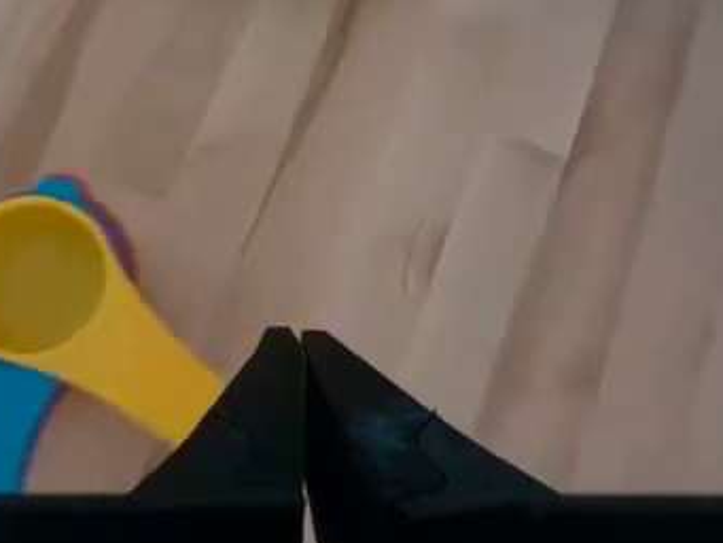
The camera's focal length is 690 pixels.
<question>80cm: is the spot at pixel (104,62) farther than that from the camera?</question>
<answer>no</answer>
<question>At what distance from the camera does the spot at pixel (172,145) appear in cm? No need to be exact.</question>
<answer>34cm</answer>
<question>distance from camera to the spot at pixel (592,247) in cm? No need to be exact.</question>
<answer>37cm</answer>
